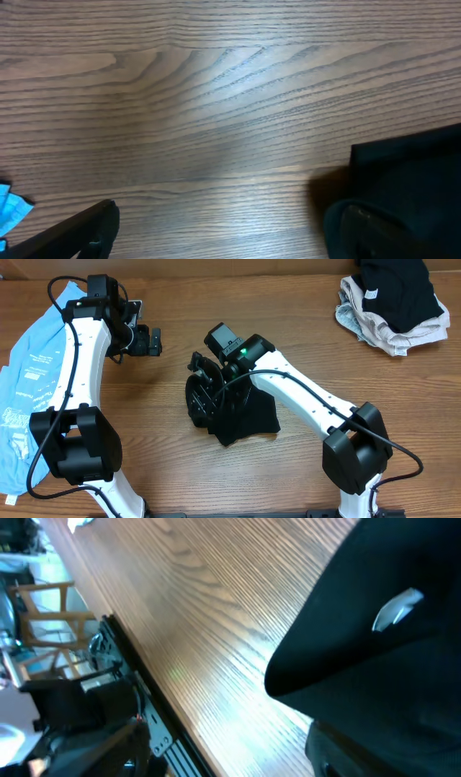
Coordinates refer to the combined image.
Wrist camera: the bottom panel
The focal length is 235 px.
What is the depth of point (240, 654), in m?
0.260
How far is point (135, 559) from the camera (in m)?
0.348
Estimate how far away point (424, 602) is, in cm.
15.5
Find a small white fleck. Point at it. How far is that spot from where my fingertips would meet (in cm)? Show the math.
Where the fingertips would meet: at (227, 732), depth ≈ 9.5 cm
Small white fleck: at (396, 609), depth ≈ 16.4 cm
Ahead = object depth - fingertip depth = 16.4 - 9.5 = 6.9 cm
Right of the fingertips ≈ 12.0 cm
Down from the fingertips ≈ -6.1 cm
Straight-line distance = sqrt(ahead^2 + right^2 + down^2) = sqrt(6.9^2 + 12.0^2 + (-6.1)^2) = 15.1 cm
